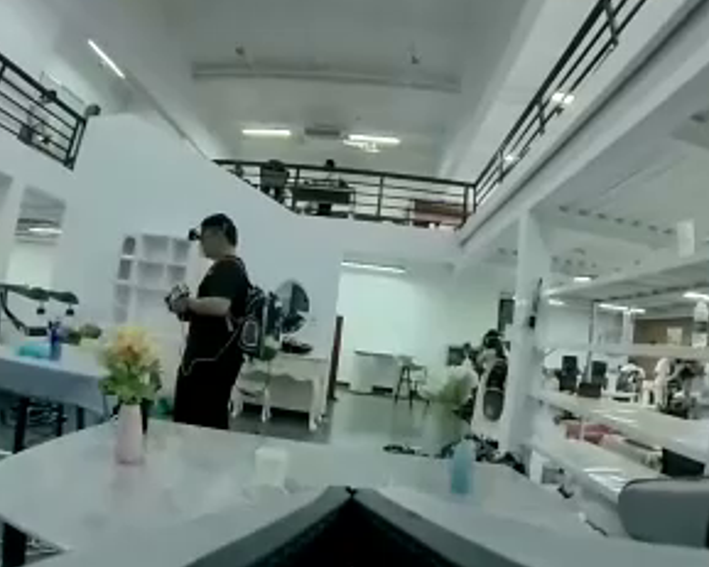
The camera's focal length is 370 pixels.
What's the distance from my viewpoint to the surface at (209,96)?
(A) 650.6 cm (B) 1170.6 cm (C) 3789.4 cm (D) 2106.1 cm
A
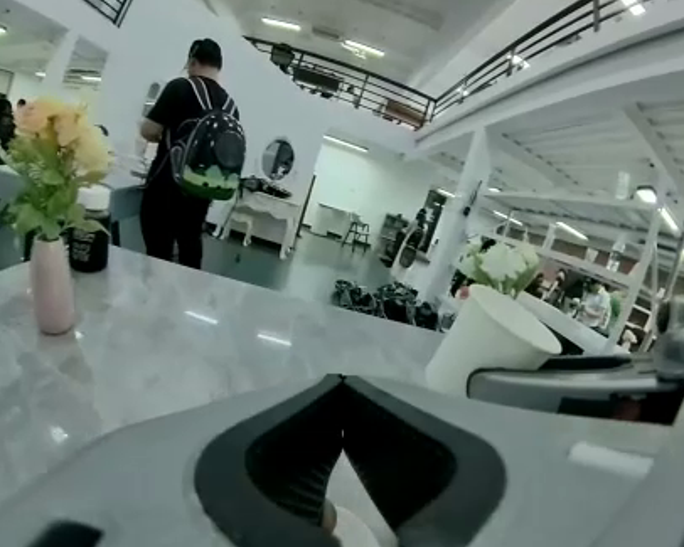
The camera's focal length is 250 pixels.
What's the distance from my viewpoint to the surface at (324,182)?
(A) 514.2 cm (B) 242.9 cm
A
